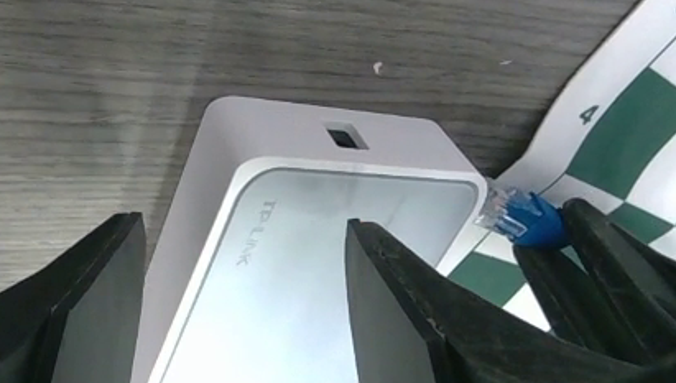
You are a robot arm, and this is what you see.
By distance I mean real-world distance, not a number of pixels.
So how far is the spot at (392, 306) from the spot at (20, 209)? Answer in a sentence.

The distance separating the spot at (392, 306) and the spot at (20, 209) is roughly 94 mm.

How far is the spot at (125, 41) from me, looking through this camera? Answer in a sentence.

The distance between the lens and the spot at (125, 41) is 134 mm.

What's the camera's distance to the spot at (188, 211)? Answer in a sentence.

Judging by eye, the spot at (188, 211) is 157 mm from the camera.

Tell me how far into the scene the spot at (20, 209) sits, measured from the camera. Answer in a sentence.

From where the picture was taken, the spot at (20, 209) is about 150 mm away.

What's the camera's distance to the spot at (392, 306)? Answer in a sentence.

The camera sees the spot at (392, 306) at a depth of 98 mm.

